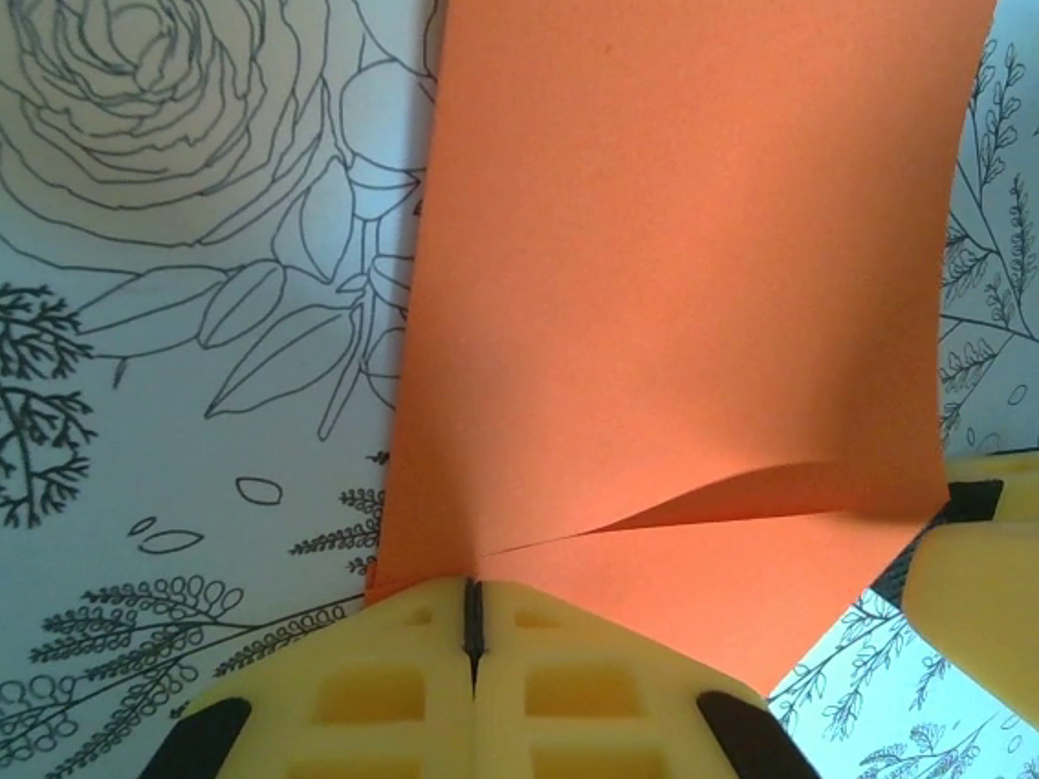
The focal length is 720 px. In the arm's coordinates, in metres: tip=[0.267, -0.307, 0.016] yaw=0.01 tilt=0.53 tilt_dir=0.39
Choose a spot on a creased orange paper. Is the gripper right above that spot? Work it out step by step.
Creased orange paper: at (666, 422)
Spot straight below the gripper: (465, 608)
Offset right in the image ≈ 0.032 m
Offset up in the image ≈ 0.021 m
Image right, in the arm's axes = (cos(yaw), sin(yaw)) = (cos(0.01), sin(0.01)) = (1.000, 0.010)
Image up, in the arm's axes = (-sin(yaw), cos(yaw)) = (-0.010, 1.000)
Move = offset right × image right + offset up × image up = 0.032 × (1.000, 0.010) + 0.021 × (-0.010, 1.000) = (0.032, 0.021) m
Target = tip + move = (0.267, -0.307) + (0.032, 0.021) = (0.299, -0.286) m
Distance to move = √(0.032² + 0.021²) = 0.038 m
Lined up (within 0.02 m)? 0.038 ≥ 0.02, so no
